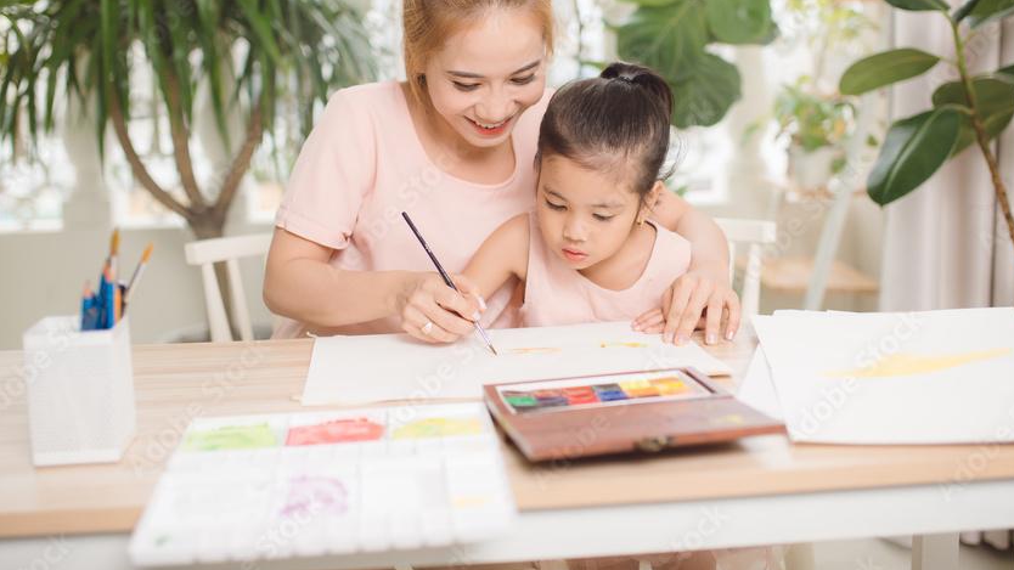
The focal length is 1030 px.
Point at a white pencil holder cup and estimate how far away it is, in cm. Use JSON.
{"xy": [78, 391], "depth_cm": 79.9}
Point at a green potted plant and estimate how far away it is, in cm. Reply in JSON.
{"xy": [197, 21], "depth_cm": 201.9}
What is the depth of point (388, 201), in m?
1.352
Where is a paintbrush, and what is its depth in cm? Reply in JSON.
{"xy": [445, 277], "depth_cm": 108.7}
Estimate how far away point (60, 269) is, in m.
2.311
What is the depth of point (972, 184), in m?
1.868
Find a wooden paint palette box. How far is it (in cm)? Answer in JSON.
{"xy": [620, 415], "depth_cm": 83.2}
